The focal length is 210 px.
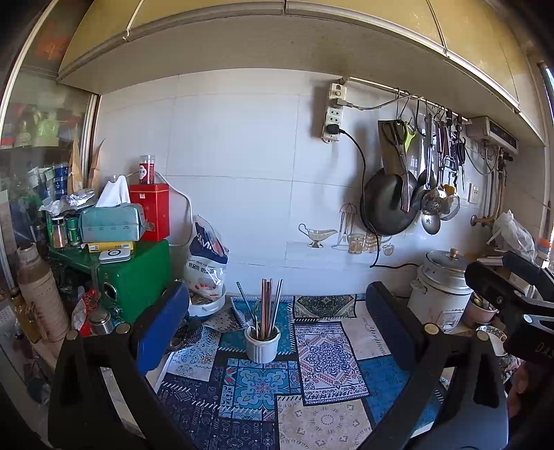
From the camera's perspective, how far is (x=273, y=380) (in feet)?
1.415

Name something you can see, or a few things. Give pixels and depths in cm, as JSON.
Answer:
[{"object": "plastic bag", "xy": [207, 262], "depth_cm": 61.2}, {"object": "white ribbed ceramic cup", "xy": [262, 344], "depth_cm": 46.2}, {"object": "wok", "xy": [387, 204], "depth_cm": 60.0}, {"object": "green box", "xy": [135, 277], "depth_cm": 47.5}, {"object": "white rice cooker", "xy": [440, 290], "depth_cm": 51.8}, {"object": "patterned mat", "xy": [321, 360], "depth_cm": 50.6}]

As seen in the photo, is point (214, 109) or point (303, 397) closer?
point (303, 397)

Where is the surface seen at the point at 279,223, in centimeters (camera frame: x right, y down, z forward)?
(0.7, 0.1, 70.2)

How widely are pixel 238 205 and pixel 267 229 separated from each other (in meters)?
0.124

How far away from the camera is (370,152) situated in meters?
0.640

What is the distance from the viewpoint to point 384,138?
1.862 feet

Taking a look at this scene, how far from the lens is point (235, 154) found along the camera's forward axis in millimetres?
652

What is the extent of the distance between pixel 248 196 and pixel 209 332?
459 mm

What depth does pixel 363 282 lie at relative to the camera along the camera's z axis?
747mm

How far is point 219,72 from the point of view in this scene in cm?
58.4

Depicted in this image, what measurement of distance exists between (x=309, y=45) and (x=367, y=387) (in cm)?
90.5

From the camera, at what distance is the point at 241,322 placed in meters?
0.627

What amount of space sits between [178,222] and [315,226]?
481 millimetres

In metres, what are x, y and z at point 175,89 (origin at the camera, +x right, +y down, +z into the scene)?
(-0.370, -0.486, 0.595)

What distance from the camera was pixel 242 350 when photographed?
530 mm

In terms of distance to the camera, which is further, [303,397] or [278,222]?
[278,222]

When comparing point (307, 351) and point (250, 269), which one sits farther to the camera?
point (250, 269)
